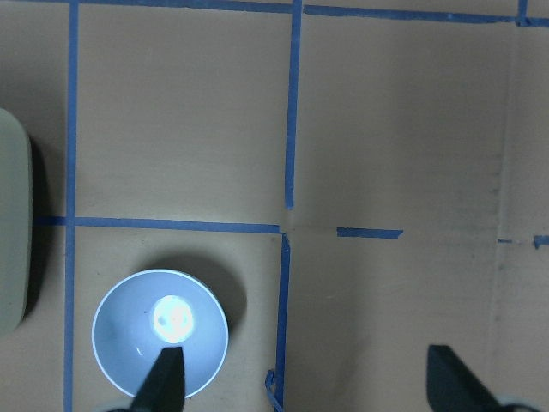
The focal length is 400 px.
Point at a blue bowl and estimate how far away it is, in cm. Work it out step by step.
Location: (157, 309)
Endpoints: (92, 332), (227, 334)
Apparent size = √((227 - 92)² + (334 - 332)²) = 135 px
Actual size ≈ 13.6 cm
Distance from the camera = focal length × actual size / apparent size = 400 × 13.6 / 135 = 40.3 cm
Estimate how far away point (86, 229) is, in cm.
44.3
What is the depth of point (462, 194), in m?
0.44
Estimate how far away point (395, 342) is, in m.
0.45
